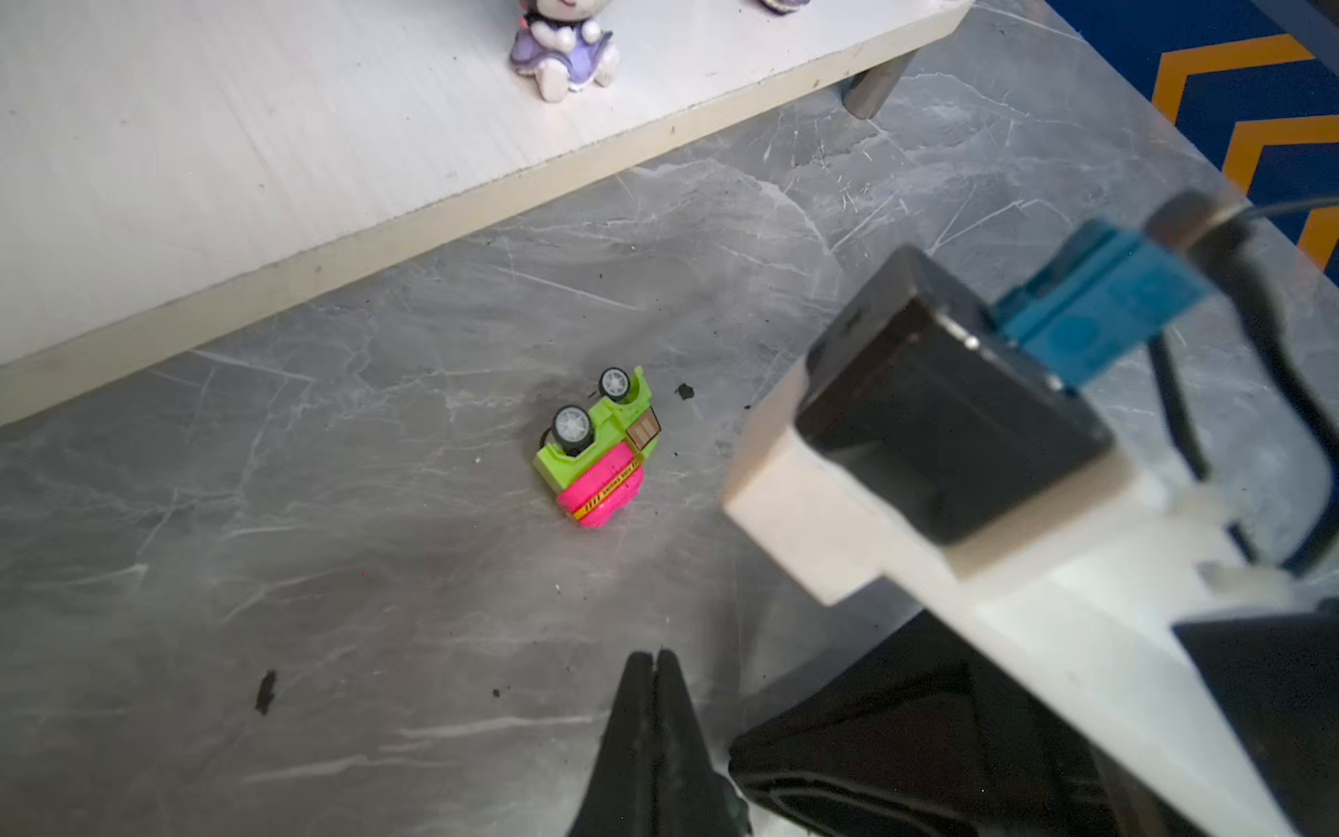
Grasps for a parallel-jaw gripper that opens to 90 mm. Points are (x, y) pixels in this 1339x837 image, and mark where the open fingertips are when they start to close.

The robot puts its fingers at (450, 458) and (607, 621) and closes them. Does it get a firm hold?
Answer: No

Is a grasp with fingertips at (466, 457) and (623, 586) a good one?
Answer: No

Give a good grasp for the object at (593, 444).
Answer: [[553, 398], [658, 515]]

